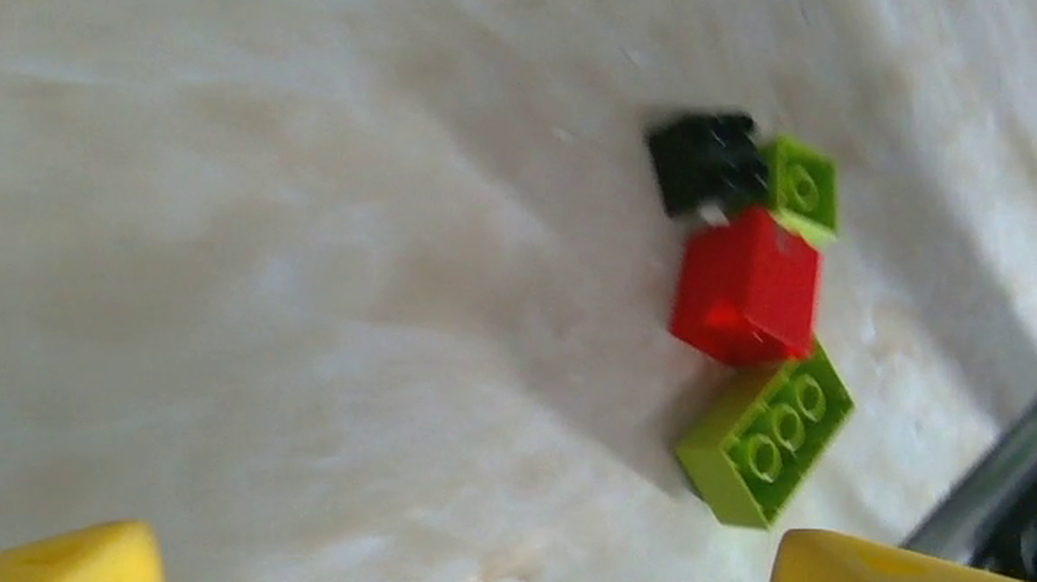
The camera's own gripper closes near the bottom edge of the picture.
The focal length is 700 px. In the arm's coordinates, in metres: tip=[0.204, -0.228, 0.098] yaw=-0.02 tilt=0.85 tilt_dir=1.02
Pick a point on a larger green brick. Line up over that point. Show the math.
Larger green brick: pixel (768, 432)
Spot straight below the gripper: (286, 528)
Gap right in the image ≈ 0.146 m
Gap up in the image ≈ 0.027 m
Image right, in the arm's axes = (cos(yaw), sin(yaw)) = (cos(-0.02), sin(-0.02)) = (1.000, -0.020)
Image up, in the arm's axes = (-sin(yaw), cos(yaw)) = (0.020, 1.000)
Move = gap right × image right + gap up × image up = 0.146 × (1.000, -0.020) + 0.027 × (0.020, 1.000) = (0.147, 0.024) m
Target = tip + move = (0.204, -0.228) + (0.147, 0.024) = (0.351, -0.204) m
Distance to move = √(0.147² + 0.024²) = 0.149 m
Lined up before moving (within 0.02 m)? 0.149 ≥ 0.02, so no
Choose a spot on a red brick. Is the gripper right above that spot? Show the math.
Red brick: pixel (747, 289)
Spot straight below the gripper: (286, 528)
Gap right in the image ≈ 0.129 m
Gap up in the image ≈ 0.070 m
Image right, in the arm's axes = (cos(yaw), sin(yaw)) = (cos(-0.02), sin(-0.02)) = (1.000, -0.020)
Image up, in the arm's axes = (-sin(yaw), cos(yaw)) = (0.020, 1.000)
Move = gap right × image right + gap up × image up = 0.129 × (1.000, -0.020) + 0.070 × (0.020, 1.000) = (0.130, 0.067) m
Target = tip + move = (0.204, -0.228) + (0.130, 0.067) = (0.334, -0.161) m
Distance to move = √(0.130² + 0.067²) = 0.146 m
Lined up (within 0.02 m)? 0.146 ≥ 0.02, so no
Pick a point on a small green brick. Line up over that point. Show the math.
Small green brick: pixel (800, 188)
Spot straight below the gripper: (286, 528)
Gap right in the image ≈ 0.174 m
Gap up in the image ≈ 0.115 m
Image right, in the arm's axes = (cos(yaw), sin(yaw)) = (cos(-0.02), sin(-0.02)) = (1.000, -0.020)
Image up, in the arm's axes = (-sin(yaw), cos(yaw)) = (0.020, 1.000)
Move = gap right × image right + gap up × image up = 0.174 × (1.000, -0.020) + 0.115 × (0.020, 1.000) = (0.176, 0.112) m
Target = tip + move = (0.204, -0.228) + (0.176, 0.112) = (0.380, -0.116) m
Distance to move = √(0.176² + 0.112²) = 0.209 m
Lined up before moving (within 0.02 m)? 0.209 ≥ 0.02, so no
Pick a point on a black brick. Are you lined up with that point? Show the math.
Black brick: pixel (703, 161)
Spot straight below the gripper: (286, 528)
Gap right in the image ≈ 0.126 m
Gap up in the image ≈ 0.116 m
Image right, in the arm's axes = (cos(yaw), sin(yaw)) = (cos(-0.02), sin(-0.02)) = (1.000, -0.020)
Image up, in the arm's axes = (-sin(yaw), cos(yaw)) = (0.020, 1.000)
Move = gap right × image right + gap up × image up = 0.126 × (1.000, -0.020) + 0.116 × (0.020, 1.000) = (0.128, 0.113) m
Target = tip + move = (0.204, -0.228) + (0.128, 0.113) = (0.332, -0.115) m
Distance to move = √(0.128² + 0.113²) = 0.171 m
Lined up (within 0.02 m)? 0.171 ≥ 0.02, so no
